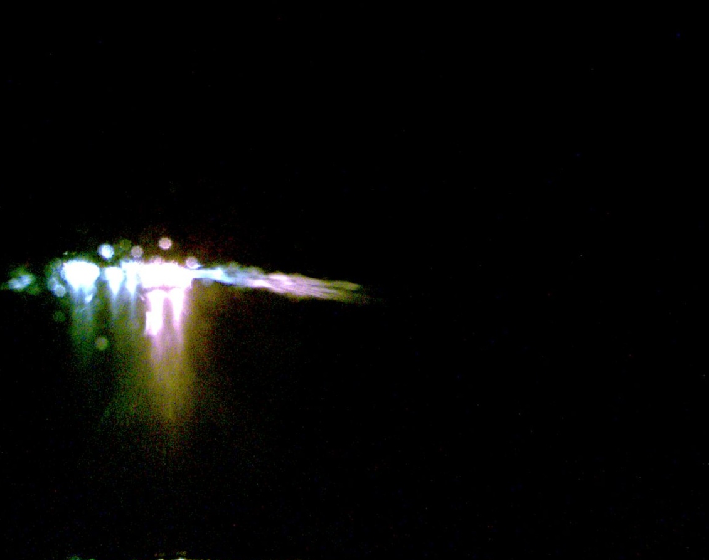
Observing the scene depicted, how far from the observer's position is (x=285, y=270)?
132 feet

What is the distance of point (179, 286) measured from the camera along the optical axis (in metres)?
32.7

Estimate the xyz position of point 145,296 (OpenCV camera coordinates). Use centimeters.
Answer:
(-939, 82, 2497)

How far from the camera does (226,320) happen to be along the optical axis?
51.0 feet

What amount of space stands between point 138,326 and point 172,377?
7.11m

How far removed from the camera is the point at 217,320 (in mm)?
15834

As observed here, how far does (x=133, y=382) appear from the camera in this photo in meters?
7.62

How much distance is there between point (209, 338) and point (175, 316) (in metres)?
4.81

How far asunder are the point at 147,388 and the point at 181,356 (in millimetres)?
2535

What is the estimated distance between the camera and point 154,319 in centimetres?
1568

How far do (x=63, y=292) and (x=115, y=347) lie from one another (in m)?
23.7

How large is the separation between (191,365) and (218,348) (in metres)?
1.77

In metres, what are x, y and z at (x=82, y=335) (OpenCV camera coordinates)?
(-6.23, 1.33, 12.37)

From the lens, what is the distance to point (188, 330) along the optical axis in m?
13.1

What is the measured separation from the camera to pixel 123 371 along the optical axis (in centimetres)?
854

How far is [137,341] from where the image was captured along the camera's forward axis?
38.0 feet

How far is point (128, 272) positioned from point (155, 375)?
154 feet

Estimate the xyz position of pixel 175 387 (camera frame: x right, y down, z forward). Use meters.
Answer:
(-2.34, 1.46, 7.39)
